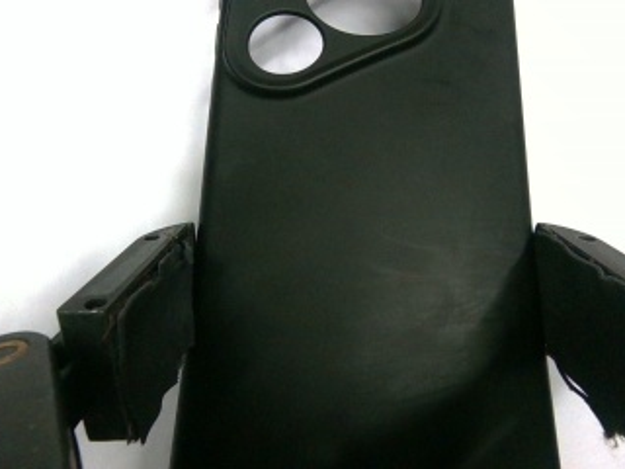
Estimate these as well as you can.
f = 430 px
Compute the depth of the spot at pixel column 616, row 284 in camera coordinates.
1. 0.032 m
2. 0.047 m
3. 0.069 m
3
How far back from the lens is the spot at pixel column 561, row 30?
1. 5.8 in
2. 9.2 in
1
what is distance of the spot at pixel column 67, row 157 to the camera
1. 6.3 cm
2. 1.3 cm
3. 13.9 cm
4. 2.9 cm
3
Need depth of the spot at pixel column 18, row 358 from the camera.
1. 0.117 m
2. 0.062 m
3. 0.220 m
2
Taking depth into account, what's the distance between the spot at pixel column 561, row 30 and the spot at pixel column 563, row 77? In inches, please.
0.8 in
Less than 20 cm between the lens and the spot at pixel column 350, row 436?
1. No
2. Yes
2
